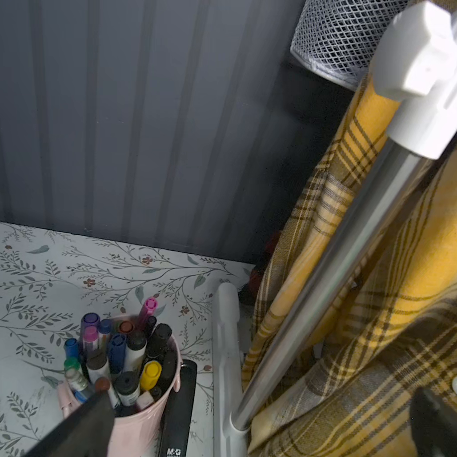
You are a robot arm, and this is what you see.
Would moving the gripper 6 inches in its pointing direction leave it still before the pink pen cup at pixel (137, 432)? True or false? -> False
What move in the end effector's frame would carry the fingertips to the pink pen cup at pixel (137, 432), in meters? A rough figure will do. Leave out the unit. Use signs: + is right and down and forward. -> (-0.11, 0.18, 0.10)
